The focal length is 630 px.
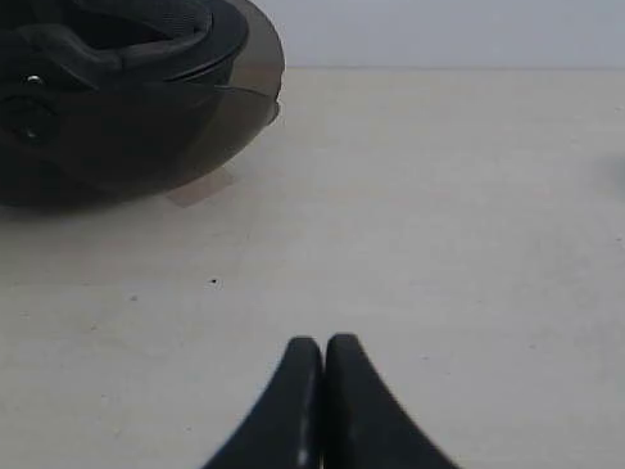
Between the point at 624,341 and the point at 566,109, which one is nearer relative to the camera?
the point at 624,341

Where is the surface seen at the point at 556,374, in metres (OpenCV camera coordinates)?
(0.128, 0.073, 0.335)

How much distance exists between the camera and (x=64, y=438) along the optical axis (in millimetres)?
312

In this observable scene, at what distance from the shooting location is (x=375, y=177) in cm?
49.2

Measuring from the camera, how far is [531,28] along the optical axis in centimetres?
62.1

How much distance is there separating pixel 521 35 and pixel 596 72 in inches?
3.61

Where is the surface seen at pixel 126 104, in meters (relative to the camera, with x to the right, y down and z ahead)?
(-0.106, -0.074, 0.362)

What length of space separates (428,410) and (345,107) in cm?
34.5

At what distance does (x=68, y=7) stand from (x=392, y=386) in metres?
0.374

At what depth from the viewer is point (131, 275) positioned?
1.332ft

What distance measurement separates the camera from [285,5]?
62.9 cm

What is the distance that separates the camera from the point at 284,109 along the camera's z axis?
59.1 cm

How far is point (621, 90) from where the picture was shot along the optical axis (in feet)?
2.001

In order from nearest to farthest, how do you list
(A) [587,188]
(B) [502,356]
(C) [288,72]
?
(B) [502,356] → (A) [587,188] → (C) [288,72]

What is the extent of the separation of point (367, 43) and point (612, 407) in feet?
1.453

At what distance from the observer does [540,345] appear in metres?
0.352

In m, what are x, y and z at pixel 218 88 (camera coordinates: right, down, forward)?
(-0.058, -0.091, 0.390)

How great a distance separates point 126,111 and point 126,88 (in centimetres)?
1.3

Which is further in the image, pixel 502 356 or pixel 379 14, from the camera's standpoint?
pixel 379 14

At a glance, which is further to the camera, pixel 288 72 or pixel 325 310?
pixel 288 72

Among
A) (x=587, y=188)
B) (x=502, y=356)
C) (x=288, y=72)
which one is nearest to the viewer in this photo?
(x=502, y=356)

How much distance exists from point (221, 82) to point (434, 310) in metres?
0.193

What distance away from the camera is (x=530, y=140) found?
0.536 meters
